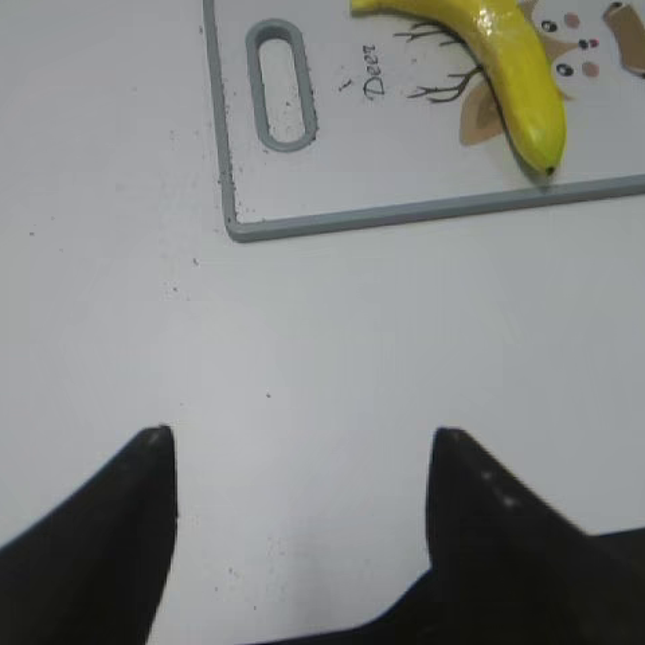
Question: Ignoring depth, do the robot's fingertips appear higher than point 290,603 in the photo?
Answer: Yep

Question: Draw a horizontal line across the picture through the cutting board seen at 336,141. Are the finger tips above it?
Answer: Nope

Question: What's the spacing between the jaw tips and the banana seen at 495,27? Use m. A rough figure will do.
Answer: 0.39 m

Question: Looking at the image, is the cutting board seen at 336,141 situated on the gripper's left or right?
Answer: Right

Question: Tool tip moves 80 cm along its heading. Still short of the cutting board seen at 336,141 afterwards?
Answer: Nope

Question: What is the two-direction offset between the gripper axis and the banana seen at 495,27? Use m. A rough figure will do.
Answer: 0.13 m to the right, 0.09 m up

